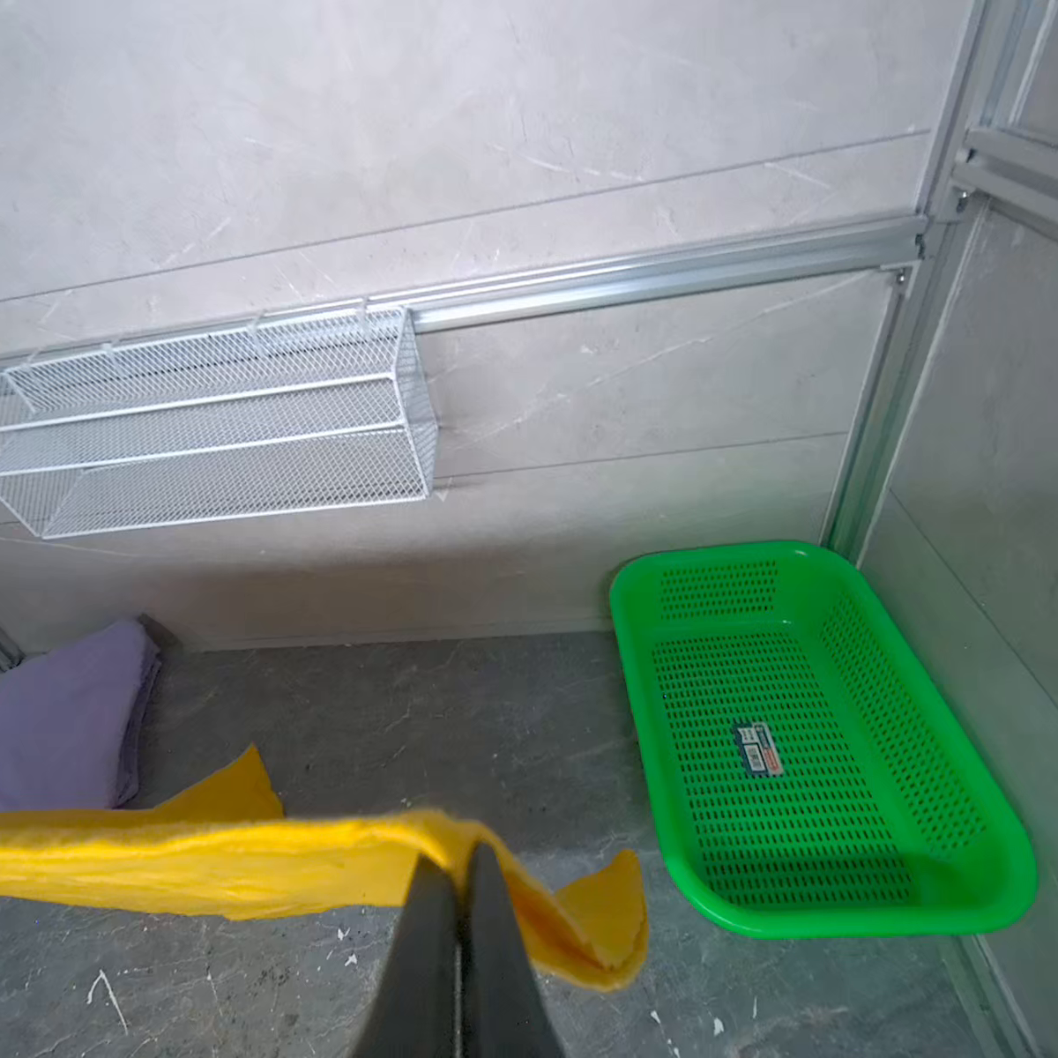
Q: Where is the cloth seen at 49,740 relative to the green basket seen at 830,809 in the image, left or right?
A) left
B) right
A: A
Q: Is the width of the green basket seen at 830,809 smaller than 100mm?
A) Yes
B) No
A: B
